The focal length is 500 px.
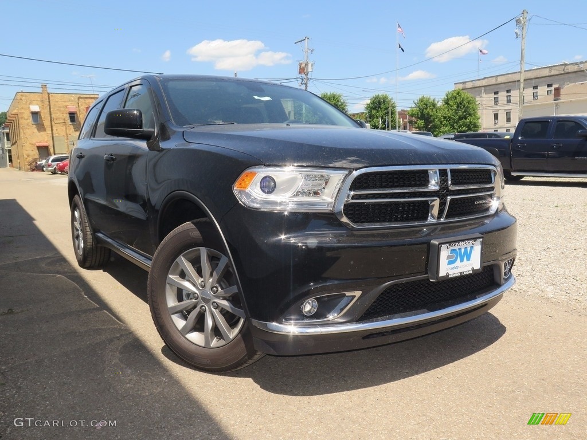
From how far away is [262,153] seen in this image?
7.91 feet

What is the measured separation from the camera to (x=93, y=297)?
428 cm

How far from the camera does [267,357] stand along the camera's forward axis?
3.08 m

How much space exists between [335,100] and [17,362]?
2775 inches

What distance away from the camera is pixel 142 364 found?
2.92m

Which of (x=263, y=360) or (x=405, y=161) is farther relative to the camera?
(x=263, y=360)

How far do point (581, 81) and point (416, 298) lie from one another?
7669 cm

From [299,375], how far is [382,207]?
109 cm

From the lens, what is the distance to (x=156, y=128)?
3.27 metres

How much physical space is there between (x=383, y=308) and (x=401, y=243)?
33cm

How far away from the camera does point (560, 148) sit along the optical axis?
1280 cm

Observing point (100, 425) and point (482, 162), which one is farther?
point (482, 162)

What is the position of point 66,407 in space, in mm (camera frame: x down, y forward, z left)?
(910, 2432, 1099)

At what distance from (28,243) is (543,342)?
6554 millimetres

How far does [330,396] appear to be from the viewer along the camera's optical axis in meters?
2.55

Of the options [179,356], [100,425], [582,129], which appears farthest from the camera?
[582,129]

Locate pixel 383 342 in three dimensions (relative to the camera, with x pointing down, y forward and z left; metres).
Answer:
(0.59, 2.41, -0.43)

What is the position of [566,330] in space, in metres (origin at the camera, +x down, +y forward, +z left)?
(0.75, 3.40, -1.85)

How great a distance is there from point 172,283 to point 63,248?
4.40 meters

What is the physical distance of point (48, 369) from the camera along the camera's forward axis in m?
2.86

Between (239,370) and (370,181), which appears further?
(239,370)

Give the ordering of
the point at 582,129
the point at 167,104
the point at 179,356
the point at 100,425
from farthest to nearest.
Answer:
the point at 582,129
the point at 167,104
the point at 179,356
the point at 100,425

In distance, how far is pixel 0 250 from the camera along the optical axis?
6500 mm
